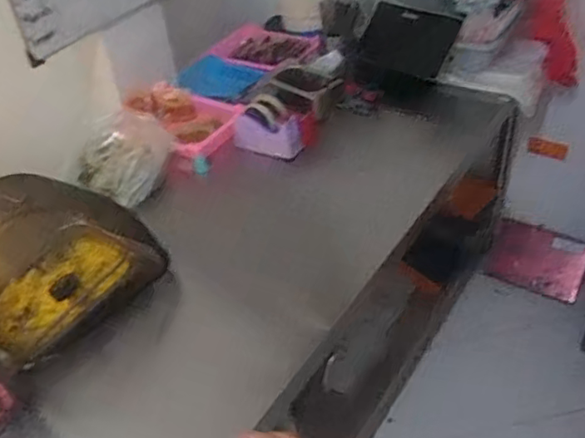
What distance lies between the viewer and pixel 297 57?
53.53 inches

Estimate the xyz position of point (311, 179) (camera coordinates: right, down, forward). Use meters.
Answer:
(0.041, -0.085, 1.311)

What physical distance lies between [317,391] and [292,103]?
68.8cm

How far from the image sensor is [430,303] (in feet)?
5.358

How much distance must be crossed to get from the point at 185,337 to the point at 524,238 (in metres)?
0.984

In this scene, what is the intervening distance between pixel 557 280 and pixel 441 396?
1.545 feet

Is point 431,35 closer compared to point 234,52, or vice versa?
point 431,35

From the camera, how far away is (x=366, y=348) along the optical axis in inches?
61.23

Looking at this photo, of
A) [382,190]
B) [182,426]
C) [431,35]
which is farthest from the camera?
[382,190]

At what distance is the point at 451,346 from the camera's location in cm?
158.9

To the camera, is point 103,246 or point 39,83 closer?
point 103,246

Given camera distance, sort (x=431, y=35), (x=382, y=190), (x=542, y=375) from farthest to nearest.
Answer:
(x=542, y=375) > (x=382, y=190) > (x=431, y=35)

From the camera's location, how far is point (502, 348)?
5.124ft

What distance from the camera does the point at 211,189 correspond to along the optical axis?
4.373 feet

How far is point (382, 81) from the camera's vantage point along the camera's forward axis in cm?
128.3

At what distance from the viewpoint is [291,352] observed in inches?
47.65

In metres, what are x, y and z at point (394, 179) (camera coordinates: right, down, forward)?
(0.230, -0.088, 1.368)

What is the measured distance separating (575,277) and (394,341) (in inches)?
20.74

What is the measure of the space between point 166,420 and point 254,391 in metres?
0.178

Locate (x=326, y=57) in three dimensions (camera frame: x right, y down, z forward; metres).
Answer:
(0.073, -0.345, 1.293)

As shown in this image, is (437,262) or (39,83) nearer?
(39,83)

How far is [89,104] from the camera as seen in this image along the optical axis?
1.315 m

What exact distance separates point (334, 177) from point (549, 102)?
51.5cm
